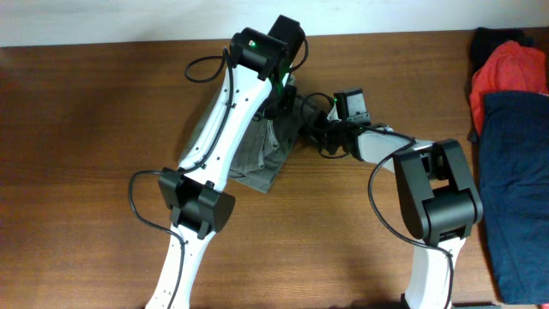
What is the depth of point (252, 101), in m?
0.56
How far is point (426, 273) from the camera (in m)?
0.60
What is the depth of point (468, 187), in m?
0.54
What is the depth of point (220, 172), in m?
0.55
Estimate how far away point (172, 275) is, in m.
0.64
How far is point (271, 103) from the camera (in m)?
0.70
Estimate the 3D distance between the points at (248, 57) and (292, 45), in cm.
12.4
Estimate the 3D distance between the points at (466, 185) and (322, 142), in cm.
40.4
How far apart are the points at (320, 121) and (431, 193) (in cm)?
40.3
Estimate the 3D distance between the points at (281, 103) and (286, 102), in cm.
1.0
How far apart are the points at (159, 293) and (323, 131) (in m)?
0.48
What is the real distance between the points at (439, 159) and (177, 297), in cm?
47.1
